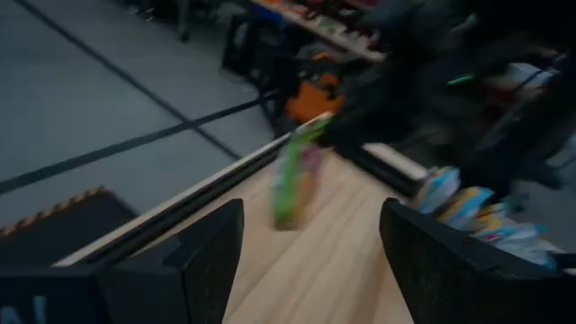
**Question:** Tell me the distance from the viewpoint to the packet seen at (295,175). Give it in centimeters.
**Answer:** 26.5 cm

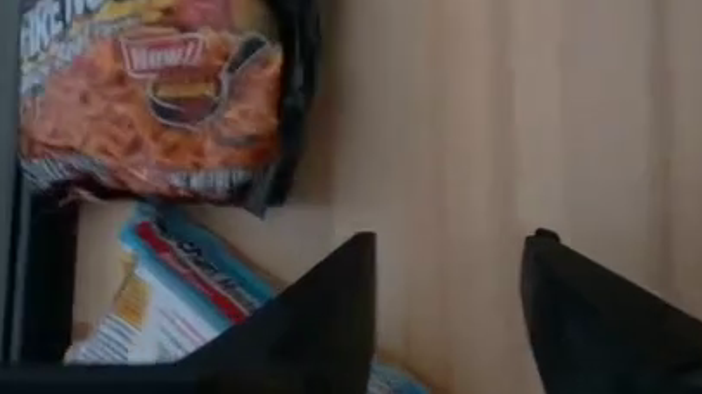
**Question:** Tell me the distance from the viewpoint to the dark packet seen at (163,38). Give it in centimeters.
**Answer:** 16.6 cm

